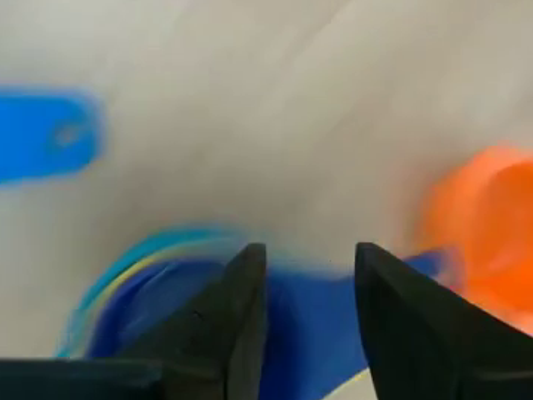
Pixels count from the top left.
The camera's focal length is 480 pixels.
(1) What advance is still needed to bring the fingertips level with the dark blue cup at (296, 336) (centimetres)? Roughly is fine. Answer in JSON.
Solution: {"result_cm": 4}
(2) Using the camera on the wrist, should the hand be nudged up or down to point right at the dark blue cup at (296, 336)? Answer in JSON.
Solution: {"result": "down"}
